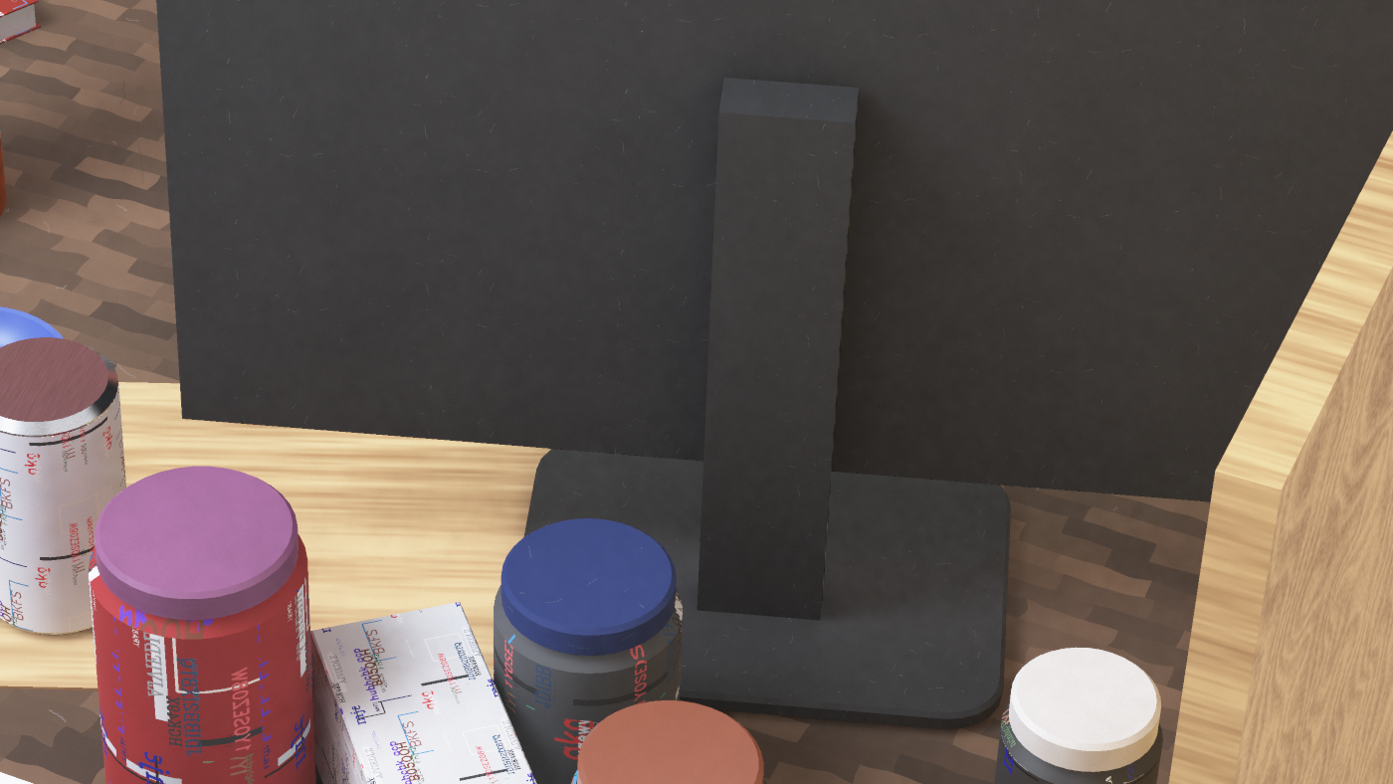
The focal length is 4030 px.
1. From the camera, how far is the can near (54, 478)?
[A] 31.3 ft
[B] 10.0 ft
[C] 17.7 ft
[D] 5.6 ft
D
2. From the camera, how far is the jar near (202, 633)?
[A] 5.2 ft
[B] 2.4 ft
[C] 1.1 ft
A
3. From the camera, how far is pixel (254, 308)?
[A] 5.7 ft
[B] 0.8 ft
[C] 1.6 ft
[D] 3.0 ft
A
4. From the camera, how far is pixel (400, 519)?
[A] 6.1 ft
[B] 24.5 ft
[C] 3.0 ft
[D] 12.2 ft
A
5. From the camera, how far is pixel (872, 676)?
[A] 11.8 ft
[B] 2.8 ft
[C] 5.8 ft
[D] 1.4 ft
C
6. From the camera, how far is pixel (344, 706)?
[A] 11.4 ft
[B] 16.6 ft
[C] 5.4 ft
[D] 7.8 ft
C
